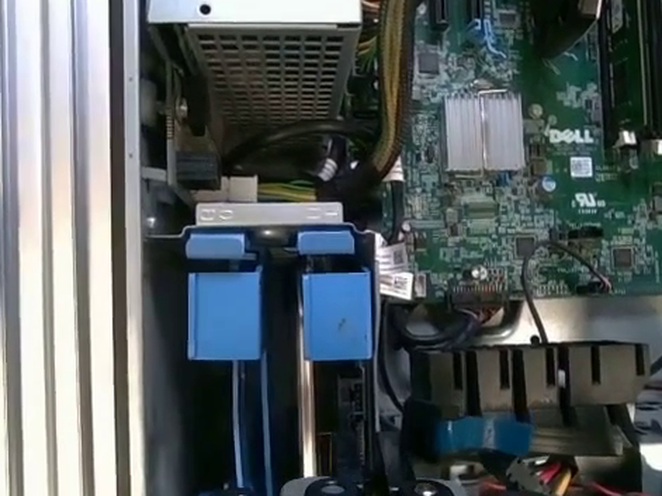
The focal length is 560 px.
(1) What's the spatial distance between the point at 239,54 and the blue drive bays at 280,304?
Solution: approximately 8.4 centimeters
(2) Along the viewing direction, how far away is the blue drive bays at 280,304?
Solution: approximately 19.3 centimeters
(3) Check whether the distance from the camera to the point at 555,461 exceeds 17 centimeters. (yes/no)
Solution: yes
(4) Report the depth value at the point at 239,54.
Solution: approximately 18.2 centimeters
(5) closer one? the point at 238,111 / the point at 607,246
Solution: the point at 238,111
